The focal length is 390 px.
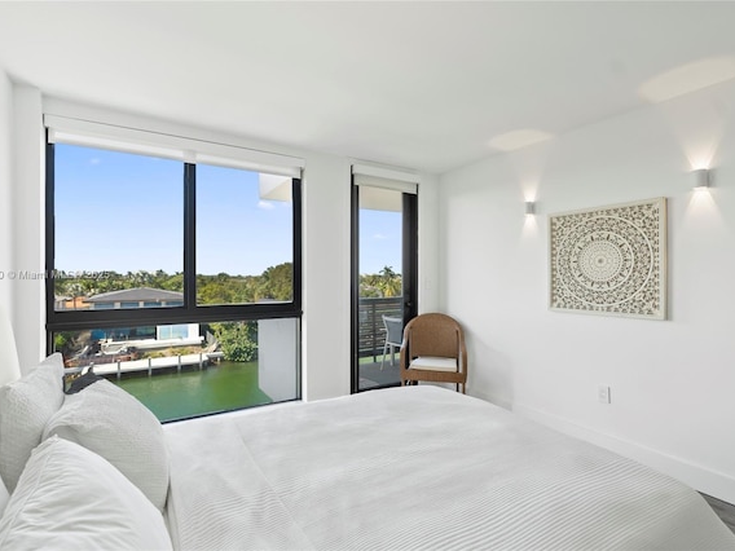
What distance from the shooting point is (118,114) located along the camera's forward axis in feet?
9.10

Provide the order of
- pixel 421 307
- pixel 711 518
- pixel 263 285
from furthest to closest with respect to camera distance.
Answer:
pixel 421 307, pixel 263 285, pixel 711 518

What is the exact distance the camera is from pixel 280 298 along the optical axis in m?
3.66

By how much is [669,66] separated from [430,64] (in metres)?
1.34

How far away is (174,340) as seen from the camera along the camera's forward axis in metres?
3.19

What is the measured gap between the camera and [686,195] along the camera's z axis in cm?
260

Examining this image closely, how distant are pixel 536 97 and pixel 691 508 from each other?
92.0 inches

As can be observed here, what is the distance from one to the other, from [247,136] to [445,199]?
7.37 feet

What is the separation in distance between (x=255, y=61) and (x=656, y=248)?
2.83 m

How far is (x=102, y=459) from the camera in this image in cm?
102

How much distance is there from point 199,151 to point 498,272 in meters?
2.87

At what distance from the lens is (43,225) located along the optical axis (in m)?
2.60

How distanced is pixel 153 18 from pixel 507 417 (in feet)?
8.31

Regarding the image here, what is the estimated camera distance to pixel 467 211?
4.19 m

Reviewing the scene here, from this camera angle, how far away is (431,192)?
448cm

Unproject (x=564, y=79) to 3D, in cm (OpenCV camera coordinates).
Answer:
(118, -117, 238)

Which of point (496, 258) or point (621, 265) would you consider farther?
point (496, 258)

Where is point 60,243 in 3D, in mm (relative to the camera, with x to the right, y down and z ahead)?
(-2187, -225, 2747)

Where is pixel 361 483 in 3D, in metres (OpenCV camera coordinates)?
(-0.02, 0.70, 1.33)

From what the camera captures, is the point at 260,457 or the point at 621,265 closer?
the point at 260,457

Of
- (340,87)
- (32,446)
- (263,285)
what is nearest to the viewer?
(32,446)

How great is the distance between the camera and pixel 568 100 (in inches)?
105

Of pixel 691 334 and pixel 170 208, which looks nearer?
pixel 691 334
